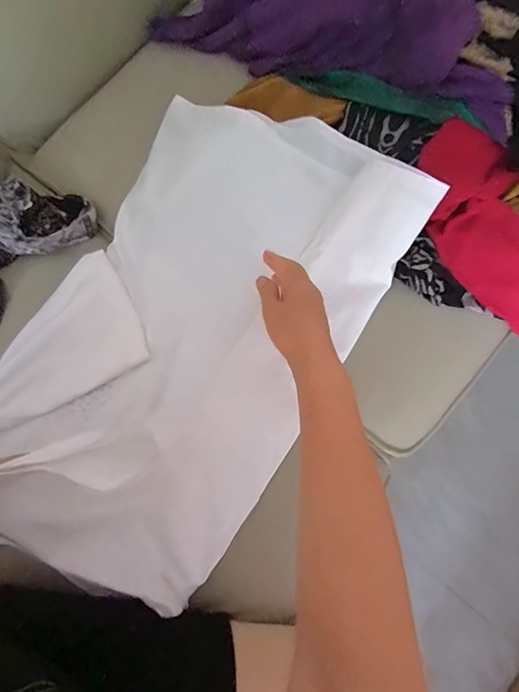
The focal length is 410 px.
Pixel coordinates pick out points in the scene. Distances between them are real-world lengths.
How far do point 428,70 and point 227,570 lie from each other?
0.622 m

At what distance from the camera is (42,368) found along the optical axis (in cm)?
48.6

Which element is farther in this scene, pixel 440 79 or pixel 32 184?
pixel 32 184

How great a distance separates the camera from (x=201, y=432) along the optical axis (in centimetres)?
43.7

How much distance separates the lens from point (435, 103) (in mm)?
495

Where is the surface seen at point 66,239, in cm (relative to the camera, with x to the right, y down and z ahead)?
(-25.5, -14.0, 52.4)

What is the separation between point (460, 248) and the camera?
51.8cm

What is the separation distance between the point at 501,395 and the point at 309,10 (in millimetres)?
749

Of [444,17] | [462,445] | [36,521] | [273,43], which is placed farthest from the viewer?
[462,445]

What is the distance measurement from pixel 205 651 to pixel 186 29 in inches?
31.63

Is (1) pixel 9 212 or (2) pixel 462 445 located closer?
(1) pixel 9 212

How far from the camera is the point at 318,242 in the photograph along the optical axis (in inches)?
20.58

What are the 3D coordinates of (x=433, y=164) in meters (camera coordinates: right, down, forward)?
(0.202, -0.213, 0.494)

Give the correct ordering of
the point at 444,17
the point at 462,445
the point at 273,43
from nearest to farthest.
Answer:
the point at 444,17 → the point at 273,43 → the point at 462,445

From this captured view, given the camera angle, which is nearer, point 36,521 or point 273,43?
point 36,521

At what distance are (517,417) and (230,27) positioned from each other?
837 mm

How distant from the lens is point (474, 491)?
2.610 feet

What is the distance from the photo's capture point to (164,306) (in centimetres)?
50.6

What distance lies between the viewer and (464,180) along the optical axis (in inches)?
19.36

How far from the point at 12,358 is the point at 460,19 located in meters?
0.643

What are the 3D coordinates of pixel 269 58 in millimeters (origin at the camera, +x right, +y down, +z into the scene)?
(13, -398, 571)

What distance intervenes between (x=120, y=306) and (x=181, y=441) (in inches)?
7.60

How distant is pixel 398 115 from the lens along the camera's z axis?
506 millimetres
